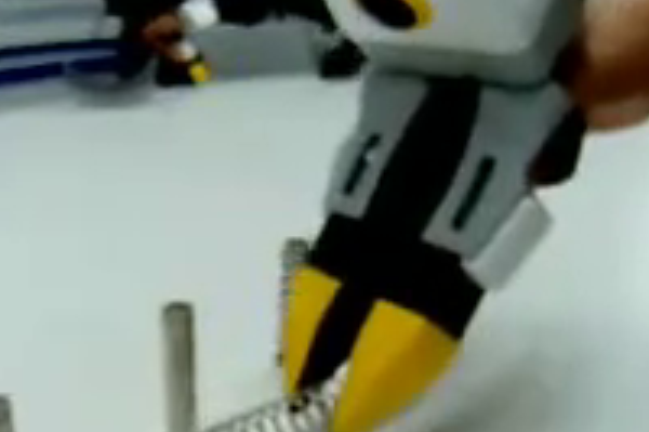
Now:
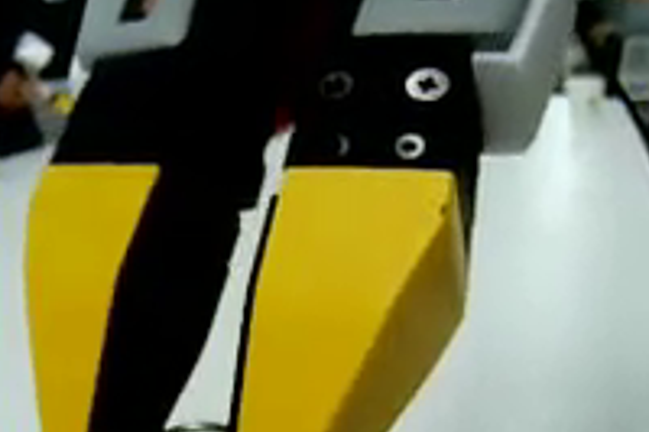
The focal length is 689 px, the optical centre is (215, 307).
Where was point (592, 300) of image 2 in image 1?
out of view
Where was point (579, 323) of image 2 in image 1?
out of view
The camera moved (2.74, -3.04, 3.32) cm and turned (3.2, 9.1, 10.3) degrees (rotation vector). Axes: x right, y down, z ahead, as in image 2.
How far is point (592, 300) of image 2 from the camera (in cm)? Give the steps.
Match in image 1: out of view, so can't triangulate
Depth by eye ≈ 38.8 cm
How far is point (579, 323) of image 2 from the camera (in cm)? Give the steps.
Match in image 1: out of view, so can't triangulate
Depth by eye ≈ 36.4 cm
